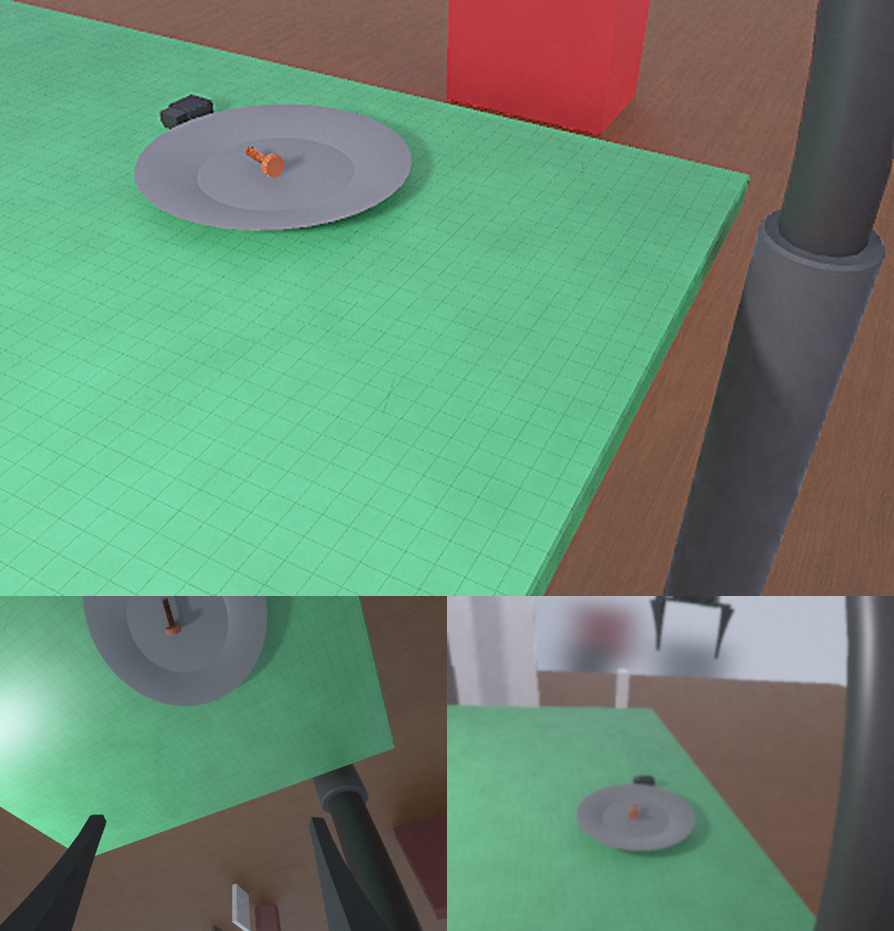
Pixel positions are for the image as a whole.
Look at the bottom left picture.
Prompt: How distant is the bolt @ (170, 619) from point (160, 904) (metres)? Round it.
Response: 2.71 metres.

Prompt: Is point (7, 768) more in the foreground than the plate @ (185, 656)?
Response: No.

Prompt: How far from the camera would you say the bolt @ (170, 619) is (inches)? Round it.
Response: 14 inches.

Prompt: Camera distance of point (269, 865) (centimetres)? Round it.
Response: 210 centimetres.

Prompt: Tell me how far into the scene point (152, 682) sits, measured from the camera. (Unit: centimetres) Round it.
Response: 41 centimetres.

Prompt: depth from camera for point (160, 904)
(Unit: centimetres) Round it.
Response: 258 centimetres.

